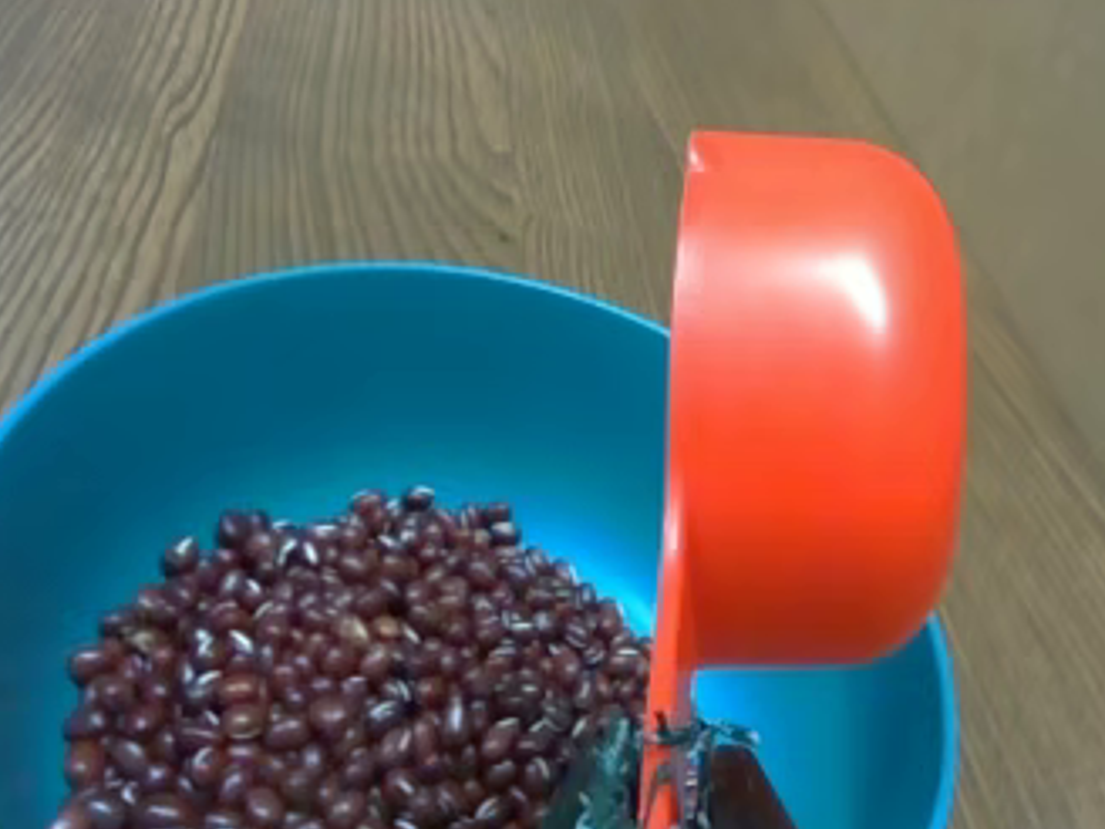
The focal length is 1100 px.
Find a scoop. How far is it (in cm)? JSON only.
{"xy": [803, 402], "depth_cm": 10.1}
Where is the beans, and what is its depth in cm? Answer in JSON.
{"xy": [301, 705], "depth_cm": 20.2}
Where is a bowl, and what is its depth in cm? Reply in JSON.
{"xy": [301, 372], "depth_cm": 23.3}
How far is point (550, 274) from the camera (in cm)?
43.7
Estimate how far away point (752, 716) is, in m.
0.240
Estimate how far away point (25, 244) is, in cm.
34.5
